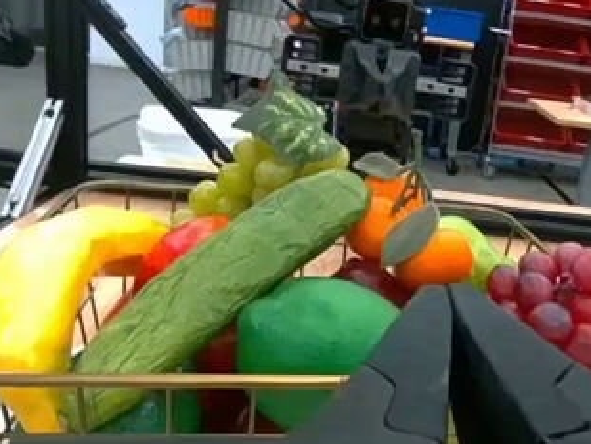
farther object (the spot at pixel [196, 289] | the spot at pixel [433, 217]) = spot at pixel [433, 217]
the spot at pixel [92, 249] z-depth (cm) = 29
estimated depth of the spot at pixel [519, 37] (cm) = 419
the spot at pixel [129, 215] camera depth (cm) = 33
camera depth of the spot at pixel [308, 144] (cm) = 32
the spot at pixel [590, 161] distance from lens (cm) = 275
